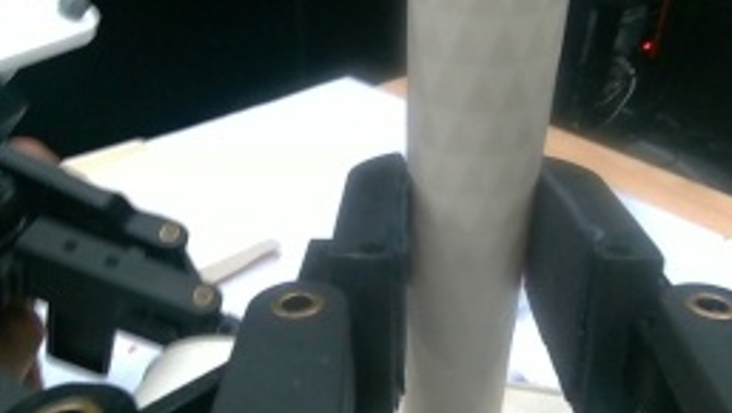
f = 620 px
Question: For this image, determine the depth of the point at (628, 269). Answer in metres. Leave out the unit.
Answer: 0.073

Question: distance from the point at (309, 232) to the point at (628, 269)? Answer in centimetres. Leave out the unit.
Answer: 34.2

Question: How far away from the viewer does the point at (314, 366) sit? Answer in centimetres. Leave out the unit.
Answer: 6.4

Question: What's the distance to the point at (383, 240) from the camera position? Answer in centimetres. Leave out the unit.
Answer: 7.8

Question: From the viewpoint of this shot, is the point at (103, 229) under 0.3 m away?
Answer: yes

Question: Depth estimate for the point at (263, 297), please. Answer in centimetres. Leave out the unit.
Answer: 7.6

